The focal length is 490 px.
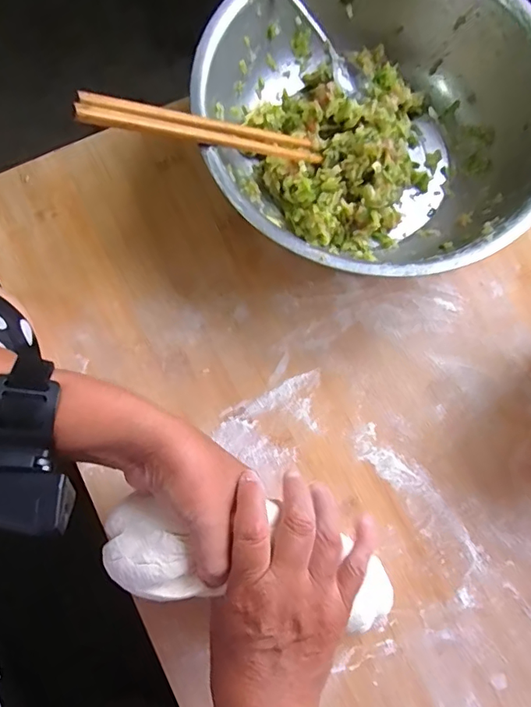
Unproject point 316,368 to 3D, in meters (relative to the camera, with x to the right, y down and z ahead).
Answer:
(0.041, 0.013, 0.408)

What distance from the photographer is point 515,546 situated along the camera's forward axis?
0.384 meters

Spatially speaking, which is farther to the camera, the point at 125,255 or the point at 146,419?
the point at 125,255

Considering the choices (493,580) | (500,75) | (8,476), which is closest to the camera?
(8,476)

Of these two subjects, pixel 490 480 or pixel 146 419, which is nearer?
pixel 146 419

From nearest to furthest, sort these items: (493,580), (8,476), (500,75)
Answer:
(8,476), (493,580), (500,75)

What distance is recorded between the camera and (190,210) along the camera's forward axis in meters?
0.432

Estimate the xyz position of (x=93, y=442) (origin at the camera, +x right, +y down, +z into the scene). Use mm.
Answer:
(-99, 52, 277)

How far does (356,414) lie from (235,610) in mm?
185

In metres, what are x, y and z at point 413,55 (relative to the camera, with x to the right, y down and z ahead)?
(0.131, -0.264, 0.456)

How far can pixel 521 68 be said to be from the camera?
40.6cm

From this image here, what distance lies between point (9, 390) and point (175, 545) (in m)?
0.128

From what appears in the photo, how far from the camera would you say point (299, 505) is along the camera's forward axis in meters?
0.291

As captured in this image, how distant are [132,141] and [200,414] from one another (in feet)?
0.823

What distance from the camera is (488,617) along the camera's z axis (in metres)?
0.370

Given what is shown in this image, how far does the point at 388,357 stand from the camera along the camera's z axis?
0.414 meters

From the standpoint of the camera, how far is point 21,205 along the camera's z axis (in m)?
0.429

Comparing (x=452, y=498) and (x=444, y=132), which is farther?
(x=444, y=132)

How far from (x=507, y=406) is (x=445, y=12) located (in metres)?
0.328

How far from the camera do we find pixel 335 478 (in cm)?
38.9

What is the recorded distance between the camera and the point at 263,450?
390mm

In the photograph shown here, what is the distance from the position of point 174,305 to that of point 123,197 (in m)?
0.106

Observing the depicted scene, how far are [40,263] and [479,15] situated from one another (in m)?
0.411
